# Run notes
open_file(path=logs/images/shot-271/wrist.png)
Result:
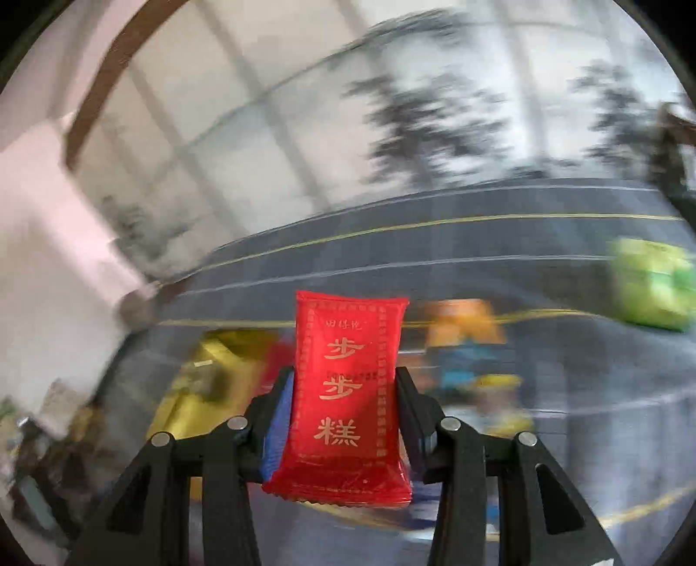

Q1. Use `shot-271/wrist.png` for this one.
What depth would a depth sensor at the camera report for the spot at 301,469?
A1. 8.5 centimeters

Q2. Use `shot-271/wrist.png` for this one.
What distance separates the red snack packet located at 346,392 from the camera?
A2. 10.2 centimeters

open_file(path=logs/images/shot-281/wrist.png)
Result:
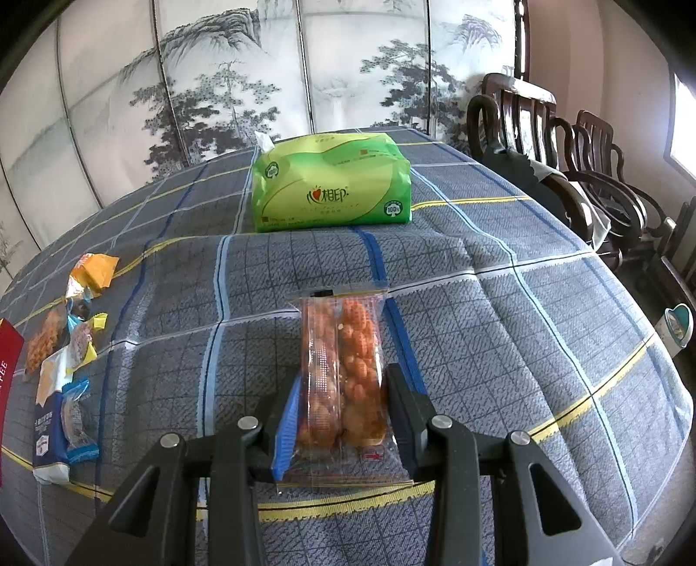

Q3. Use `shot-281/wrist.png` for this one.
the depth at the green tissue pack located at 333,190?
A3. 19.1 centimeters

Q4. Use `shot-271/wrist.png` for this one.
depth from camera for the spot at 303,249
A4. 56.3 centimeters

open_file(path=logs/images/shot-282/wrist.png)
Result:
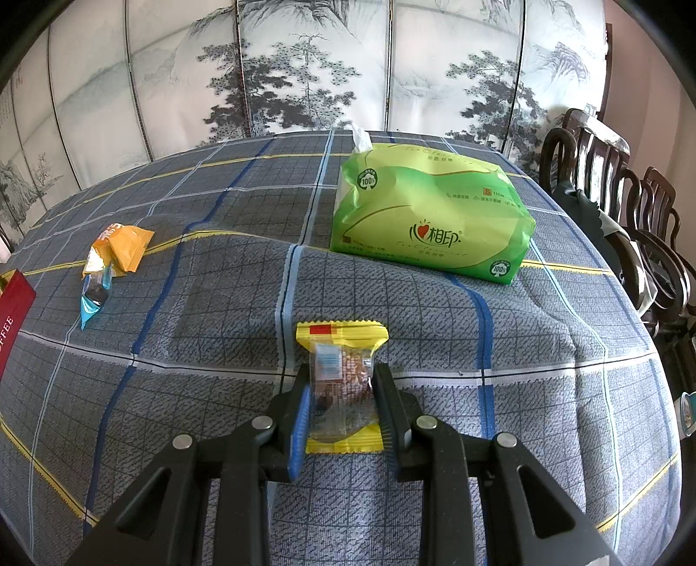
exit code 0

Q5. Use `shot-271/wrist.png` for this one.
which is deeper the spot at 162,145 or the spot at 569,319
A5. the spot at 162,145

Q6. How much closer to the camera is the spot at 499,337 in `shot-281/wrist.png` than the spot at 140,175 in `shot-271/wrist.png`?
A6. 101.1 centimeters

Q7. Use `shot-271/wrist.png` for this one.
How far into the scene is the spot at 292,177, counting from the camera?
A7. 108.8 centimeters

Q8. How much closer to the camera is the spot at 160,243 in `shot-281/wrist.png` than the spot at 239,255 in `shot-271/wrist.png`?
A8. 49.4 centimeters

